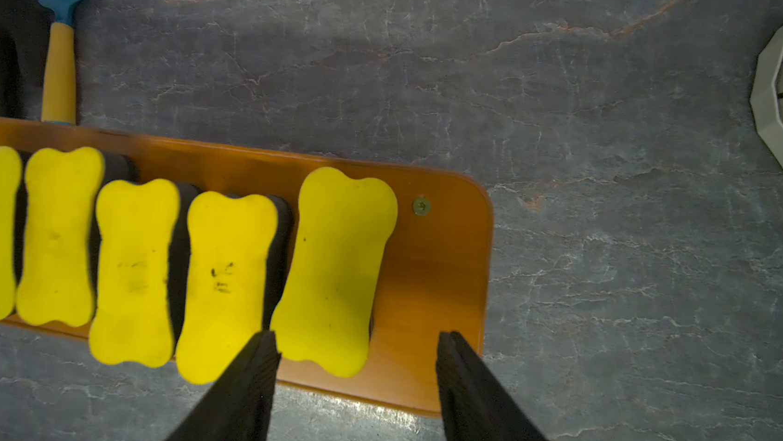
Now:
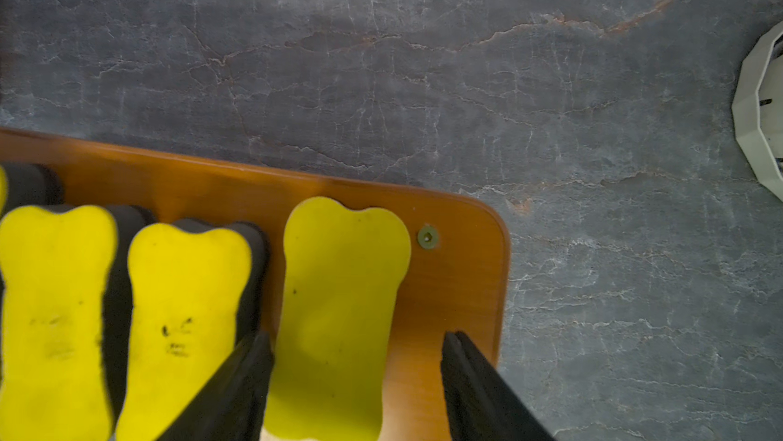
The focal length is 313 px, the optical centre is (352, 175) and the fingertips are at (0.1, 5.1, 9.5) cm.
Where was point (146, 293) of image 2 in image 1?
[200, 243]
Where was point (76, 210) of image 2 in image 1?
[151, 182]
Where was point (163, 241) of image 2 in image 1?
[213, 203]
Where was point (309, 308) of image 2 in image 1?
[315, 254]
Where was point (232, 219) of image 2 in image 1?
[263, 194]
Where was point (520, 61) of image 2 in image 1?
[526, 67]
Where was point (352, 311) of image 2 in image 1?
[351, 257]
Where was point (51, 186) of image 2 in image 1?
[131, 170]
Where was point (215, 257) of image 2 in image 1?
[250, 216]
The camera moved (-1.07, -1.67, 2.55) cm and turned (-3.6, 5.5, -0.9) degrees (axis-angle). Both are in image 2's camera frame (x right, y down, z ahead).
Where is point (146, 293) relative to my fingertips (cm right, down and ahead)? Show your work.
In image 1: (200, 243)
Lens distortion: small
Corrected for the turn = (200, 243) rotated by (3.6, -5.5, 0.9) degrees = (162, 223)
Shift in y = 223 − 293 = -70 px
Pixels from centre = 223 − 175 = 48 px
Depth = (focal length × move down − pixels from centre × move ahead) ÷ shift = (313 × (-1.67) − 48 × 2.55) ÷ (-70) = (-522.71 − 122.4) ÷ (-70) = -645.11 ÷ (-70) = 9.2 cm
Right of the camera ≈ -6.1 cm
Down from the camera ≈ 3.2 cm
Offset = (right, down, depth) − fingertips = (-6.1, 3.2, 9.2) − (0.1, 5.1, 9.5) = (-6.2, -1.9, -0.3) cm
Between the fingers? no
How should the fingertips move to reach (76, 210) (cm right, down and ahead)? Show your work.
In image 1: (151, 182)
Lens distortion: small
Corrected for the turn = (151, 182) rotated by (3.6, -5.5, 0.9) degrees = (105, 158)
Shift in y = 158 − 210 = -52 px
Pixels from centre = 158 − 175 = -17 px
Depth = (focal length × move down − pixels from centre × move ahead) ÷ shift = (313 × (-1.67) − (-17) × 2.55) ÷ (-52) = (-522.71 − (-43.35)) ÷ (-52) = -479.36 ÷ (-52) = 9.2 cm
Right of the camera = (x − centre x) × depth ÷ focal length = (76 − 352) × 9.2 ÷ 313 = -8.1 cm
Down from the camera = (y − centre y) × depth ÷ focal length = (210 − 175) × 9.2 ÷ 313 = 1.0 cm
Offset = (right, down, depth) − fingertips = (-8.1, 1.0, 9.2) − (0.1, 5.1, 9.5) = (-8.2, -4.1, -0.3) cm
Between the fingers? no
